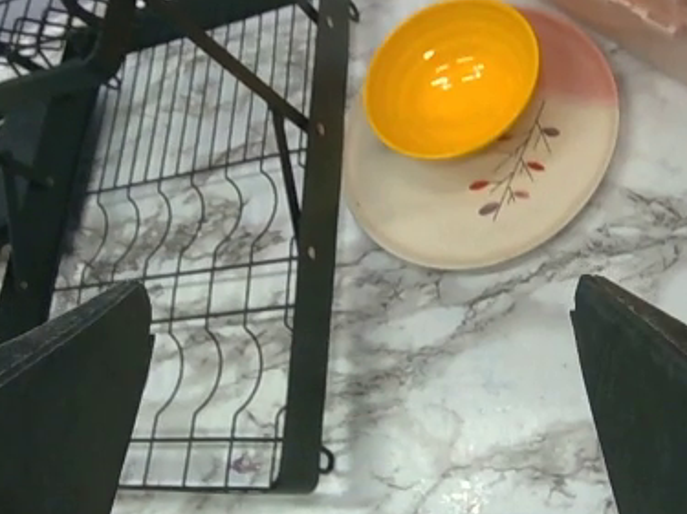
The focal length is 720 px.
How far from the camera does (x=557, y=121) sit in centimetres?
48.3

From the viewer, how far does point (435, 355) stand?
19.09 inches

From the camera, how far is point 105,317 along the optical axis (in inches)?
5.03

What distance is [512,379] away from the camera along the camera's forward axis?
1.494ft

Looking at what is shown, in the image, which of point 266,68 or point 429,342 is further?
point 266,68

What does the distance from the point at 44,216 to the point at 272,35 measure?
0.845 ft

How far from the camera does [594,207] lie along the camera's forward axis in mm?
461

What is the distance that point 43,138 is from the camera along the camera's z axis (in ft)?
2.157

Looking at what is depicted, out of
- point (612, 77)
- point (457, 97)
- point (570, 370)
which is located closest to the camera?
point (570, 370)

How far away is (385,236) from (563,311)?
137mm

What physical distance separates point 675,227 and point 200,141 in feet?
1.346

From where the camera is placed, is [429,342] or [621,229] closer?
[621,229]

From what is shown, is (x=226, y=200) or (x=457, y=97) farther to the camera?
(x=226, y=200)

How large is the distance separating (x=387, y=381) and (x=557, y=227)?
15.4 cm

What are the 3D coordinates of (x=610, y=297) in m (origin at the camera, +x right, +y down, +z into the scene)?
(0.046, 0.007, 0.123)

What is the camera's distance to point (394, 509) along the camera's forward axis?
468 mm

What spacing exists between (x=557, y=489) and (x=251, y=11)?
18.07 inches

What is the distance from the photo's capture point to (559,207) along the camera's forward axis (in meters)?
0.464

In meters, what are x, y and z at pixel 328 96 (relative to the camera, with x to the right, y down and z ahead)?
(-0.011, -0.122, 0.537)

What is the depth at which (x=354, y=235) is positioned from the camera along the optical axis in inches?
21.46

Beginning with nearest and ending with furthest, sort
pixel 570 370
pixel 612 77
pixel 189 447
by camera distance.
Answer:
1. pixel 570 370
2. pixel 612 77
3. pixel 189 447

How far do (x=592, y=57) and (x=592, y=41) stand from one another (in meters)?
0.013

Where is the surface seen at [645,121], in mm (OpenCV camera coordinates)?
(201, -90, 460)
